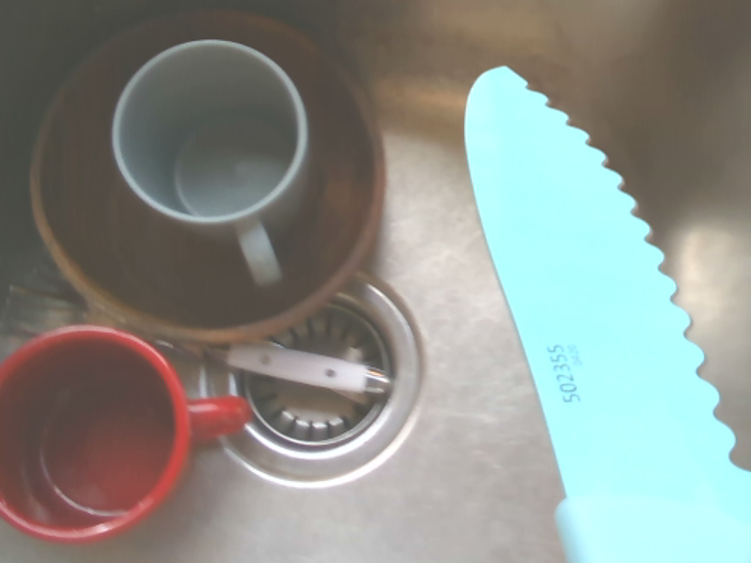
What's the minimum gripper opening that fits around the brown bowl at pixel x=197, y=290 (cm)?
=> 17.3 centimeters
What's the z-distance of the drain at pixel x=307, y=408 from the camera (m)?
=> 0.505 meters
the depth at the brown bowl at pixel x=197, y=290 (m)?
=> 0.478 meters
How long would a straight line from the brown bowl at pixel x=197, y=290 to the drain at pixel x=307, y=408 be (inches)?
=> 3.5 inches
